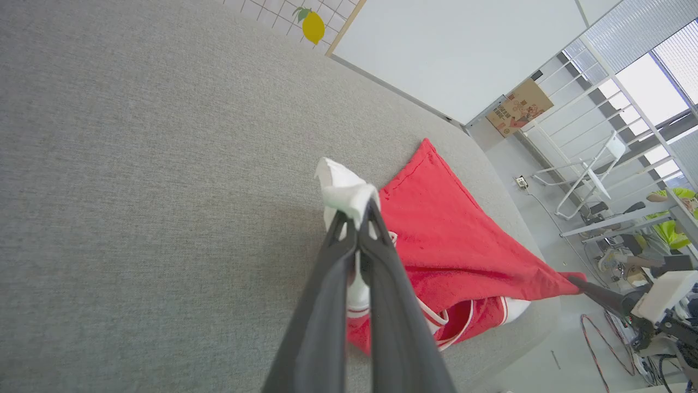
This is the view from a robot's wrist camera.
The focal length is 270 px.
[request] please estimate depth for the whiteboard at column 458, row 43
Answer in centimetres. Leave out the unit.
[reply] 122
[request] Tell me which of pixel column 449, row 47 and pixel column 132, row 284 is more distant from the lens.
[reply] pixel column 449, row 47
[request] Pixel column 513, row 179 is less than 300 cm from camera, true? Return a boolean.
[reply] True
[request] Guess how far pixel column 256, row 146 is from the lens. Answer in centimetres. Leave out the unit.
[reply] 23
